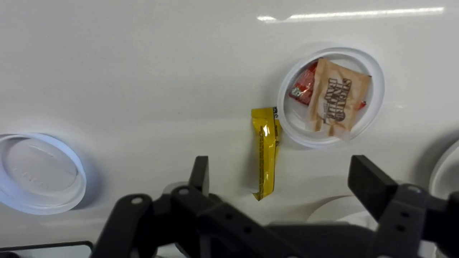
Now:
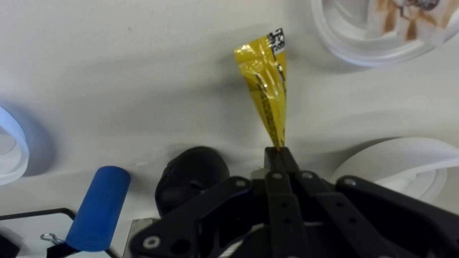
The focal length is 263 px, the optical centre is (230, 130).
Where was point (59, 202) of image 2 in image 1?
[85, 236]
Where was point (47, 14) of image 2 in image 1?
[132, 100]
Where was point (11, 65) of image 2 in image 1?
[96, 128]
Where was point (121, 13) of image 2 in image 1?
[177, 103]
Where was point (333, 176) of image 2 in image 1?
[308, 223]
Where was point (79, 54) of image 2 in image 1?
[143, 124]
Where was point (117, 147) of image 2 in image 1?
[149, 190]
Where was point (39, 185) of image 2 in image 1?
[76, 219]
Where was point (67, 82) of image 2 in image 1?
[129, 141]
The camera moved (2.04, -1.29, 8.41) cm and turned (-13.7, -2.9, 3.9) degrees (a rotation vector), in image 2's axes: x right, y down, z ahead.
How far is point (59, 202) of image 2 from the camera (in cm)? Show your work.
In image 1: (85, 236)
Lens distortion: small
With the camera's turn undone = (85, 236) rotated by (13.7, 2.9, -3.9) degrees = (115, 175)
Shift in x = 115 - 59 = 56 px
Pixels from centre = 115 - 230 = -115 px
Depth = (focal length × move right - pixels from centre × move ahead) / shift = (263 × 2.04 - (-115) × 8.41) / 56 = (536.52 - (-967.15)) / 56 = 1503.67 / 56 = 26.9 cm
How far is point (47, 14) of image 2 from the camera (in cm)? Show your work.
In image 1: (132, 100)
Lens distortion: small
With the camera's turn undone = (132, 100) rotated by (13.7, 2.9, -3.9) degrees = (138, 41)
Shift in x = 138 - 47 = 91 px
Pixels from centre = 138 - 230 = -92 px
Depth = (focal length × move right - pixels from centre × move ahead) / shift = (263 × 2.04 - (-92) × 8.41) / 91 = (536.52 - (-773.72)) / 91 = 1310.24 / 91 = 14.4 cm
